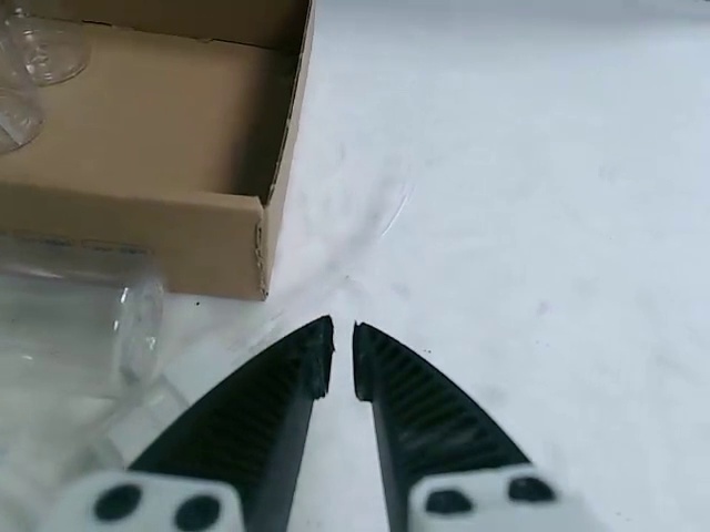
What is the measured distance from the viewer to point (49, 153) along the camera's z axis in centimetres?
20.5

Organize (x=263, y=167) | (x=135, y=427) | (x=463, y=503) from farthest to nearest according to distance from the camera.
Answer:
(x=263, y=167) → (x=135, y=427) → (x=463, y=503)

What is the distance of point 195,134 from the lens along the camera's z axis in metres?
0.22

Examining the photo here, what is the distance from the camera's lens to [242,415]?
0.10m

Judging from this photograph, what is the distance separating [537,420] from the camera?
6.90 inches

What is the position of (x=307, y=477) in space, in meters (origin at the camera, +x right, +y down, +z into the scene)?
(-0.018, 0.065, 0.155)

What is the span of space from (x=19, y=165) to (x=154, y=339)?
10.1cm

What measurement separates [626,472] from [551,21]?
0.28 metres

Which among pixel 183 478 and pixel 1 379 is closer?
pixel 183 478

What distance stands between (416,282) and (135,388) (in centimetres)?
10.6

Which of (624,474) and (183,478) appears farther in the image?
(624,474)

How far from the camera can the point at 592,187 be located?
243mm

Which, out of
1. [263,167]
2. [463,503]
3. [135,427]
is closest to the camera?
[463,503]

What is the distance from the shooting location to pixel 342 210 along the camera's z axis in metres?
0.21

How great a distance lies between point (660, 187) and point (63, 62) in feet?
0.95

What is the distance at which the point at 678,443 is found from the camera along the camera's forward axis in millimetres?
179

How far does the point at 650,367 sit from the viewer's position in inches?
7.64

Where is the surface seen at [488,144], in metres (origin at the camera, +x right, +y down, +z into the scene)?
(0.061, -0.061, 0.250)

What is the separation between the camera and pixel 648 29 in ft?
1.11

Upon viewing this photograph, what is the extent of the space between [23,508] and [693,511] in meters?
0.21

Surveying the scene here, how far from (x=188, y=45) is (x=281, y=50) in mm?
46

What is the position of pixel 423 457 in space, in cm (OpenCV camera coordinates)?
(1.0, 3.2, 8.5)

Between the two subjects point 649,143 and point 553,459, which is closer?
point 553,459
